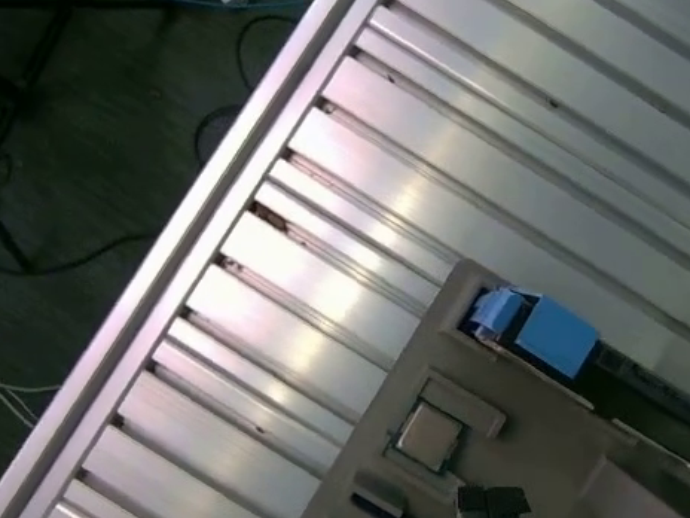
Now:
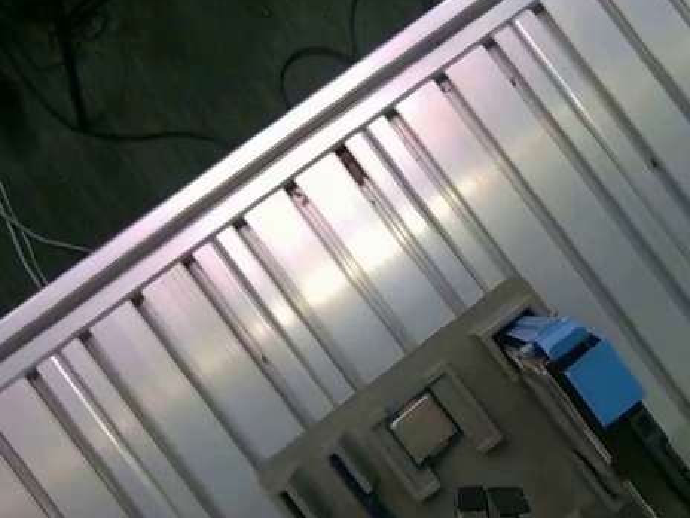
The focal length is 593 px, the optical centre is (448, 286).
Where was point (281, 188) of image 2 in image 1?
[211, 263]
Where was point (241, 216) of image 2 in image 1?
[184, 304]
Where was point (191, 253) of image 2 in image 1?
[150, 357]
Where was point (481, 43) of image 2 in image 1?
[346, 55]
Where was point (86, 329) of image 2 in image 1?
[80, 467]
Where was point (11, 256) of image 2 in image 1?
[7, 418]
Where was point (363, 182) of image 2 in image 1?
[287, 228]
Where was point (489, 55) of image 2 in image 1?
[359, 63]
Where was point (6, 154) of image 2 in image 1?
out of view
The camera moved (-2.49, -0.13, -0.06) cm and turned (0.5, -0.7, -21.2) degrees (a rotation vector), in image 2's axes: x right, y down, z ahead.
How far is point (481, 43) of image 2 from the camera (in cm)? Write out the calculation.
Same point in image 1: (346, 55)
Lens distortion: small
Without the rotation = (346, 55) rotated by (-0.5, 0.7, 21.2) degrees = (443, 41)
Disparity in x = 443 − 481 = -38 px
Pixels from centre = 443 − 448 = -5 px
Depth = (focal length × move right − pixels from centre × move ahead) ÷ disparity = (593 × (-2.49) − (-5) × (-0.06)) ÷ (-38) = (-1476.57 − 0.3) ÷ (-38) = -1476.87 ÷ (-38) = 38.9 cm
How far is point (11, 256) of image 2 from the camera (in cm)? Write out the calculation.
Same point in image 1: (7, 418)
Lens distortion: too large to triangulate
Estimated depth ≈ 119.8 cm
